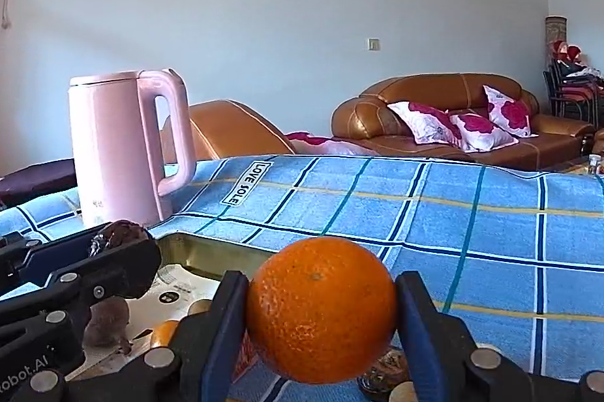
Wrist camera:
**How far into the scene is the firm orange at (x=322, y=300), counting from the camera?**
10.1 cm

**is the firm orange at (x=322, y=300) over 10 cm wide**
nope

